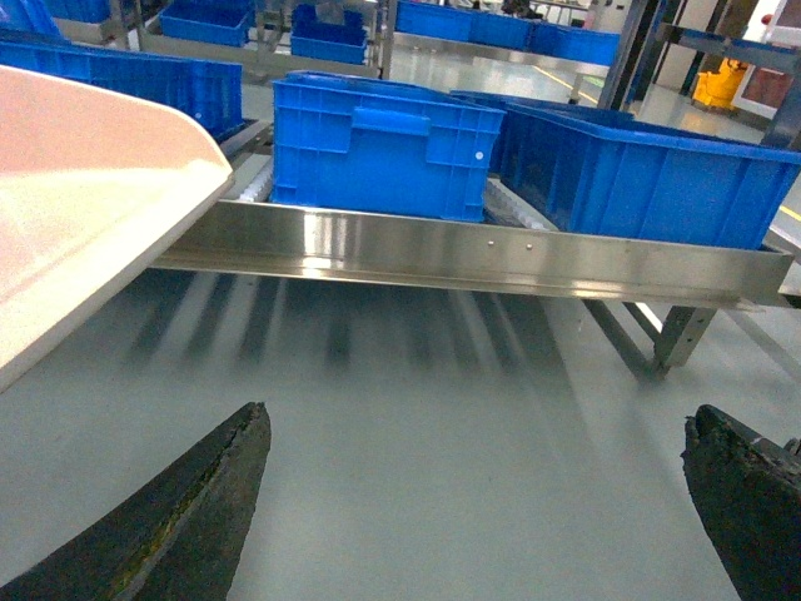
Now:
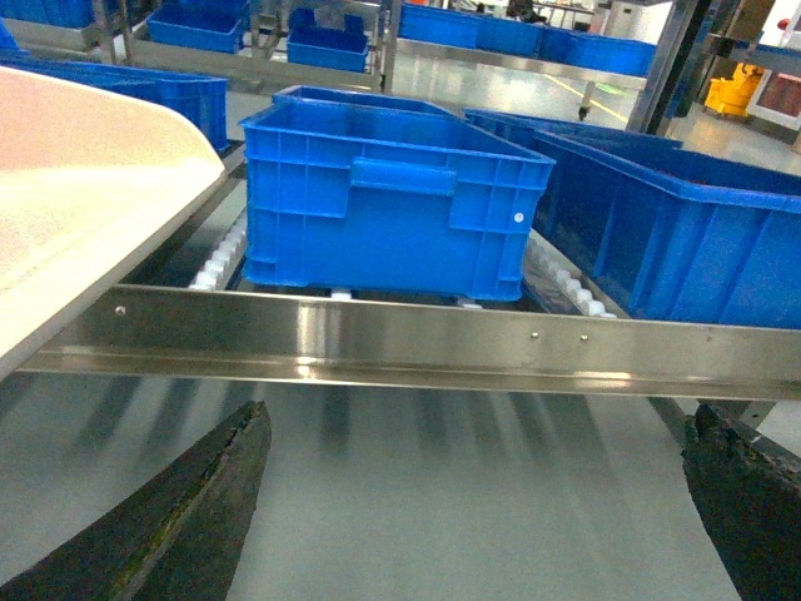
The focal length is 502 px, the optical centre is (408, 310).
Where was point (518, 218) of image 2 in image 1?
[479, 156]
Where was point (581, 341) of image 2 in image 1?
[527, 249]
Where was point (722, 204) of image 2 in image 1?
[630, 143]
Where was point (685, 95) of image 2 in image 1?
[642, 80]
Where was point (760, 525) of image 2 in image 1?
on the gripper
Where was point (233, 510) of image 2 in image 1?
on the gripper
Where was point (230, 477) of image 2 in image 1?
on the gripper
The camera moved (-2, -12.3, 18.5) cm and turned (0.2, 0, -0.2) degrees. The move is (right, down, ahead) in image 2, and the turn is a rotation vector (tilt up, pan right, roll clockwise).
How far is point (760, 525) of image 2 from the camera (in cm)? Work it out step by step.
Match in image 1: it moves with the camera, so can't triangulate
Estimated depth ≈ 7.6 cm
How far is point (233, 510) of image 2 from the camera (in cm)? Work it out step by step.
Match in image 1: it moves with the camera, so can't triangulate
Estimated depth ≈ 8.8 cm
